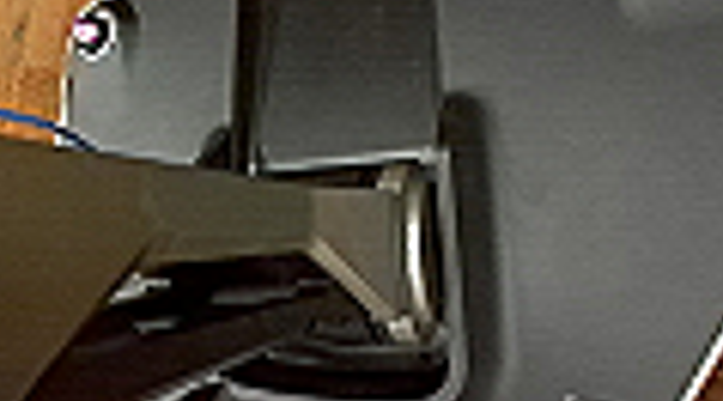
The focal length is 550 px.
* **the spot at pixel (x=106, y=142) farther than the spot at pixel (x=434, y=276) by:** 181 mm
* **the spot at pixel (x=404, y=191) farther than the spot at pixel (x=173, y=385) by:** 154 mm
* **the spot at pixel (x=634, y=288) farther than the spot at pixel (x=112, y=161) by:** 218 mm
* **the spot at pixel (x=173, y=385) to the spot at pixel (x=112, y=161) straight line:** 82 mm
